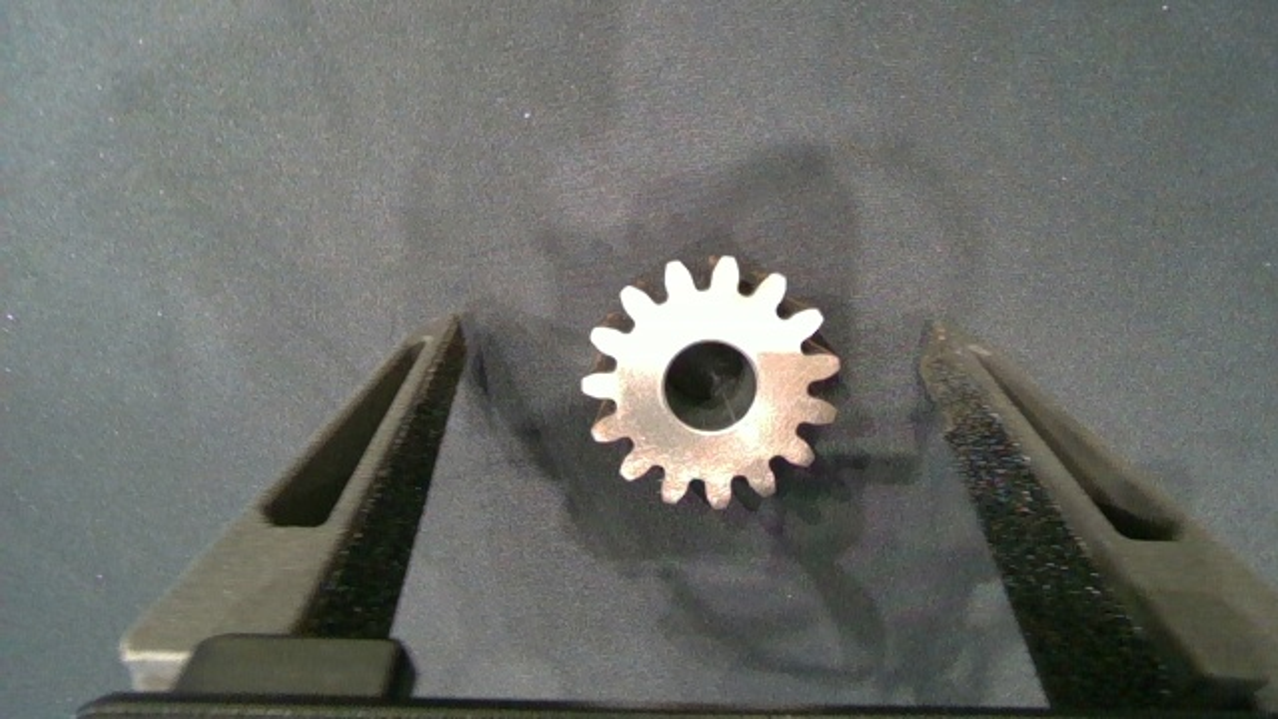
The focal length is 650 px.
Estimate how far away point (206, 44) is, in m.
0.13
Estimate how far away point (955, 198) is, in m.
0.13
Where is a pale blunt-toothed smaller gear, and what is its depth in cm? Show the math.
Location: (729, 318)
Endpoints: (698, 477), (725, 257)
Span in the image = √((725 - 698)² + (477 - 257)²) = 222 px
Real span ≈ 3.7 cm
Distance = focal length × real span / span in the image = 650 × 3.7 / 222 = 10.8 cm
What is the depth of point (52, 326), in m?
0.14
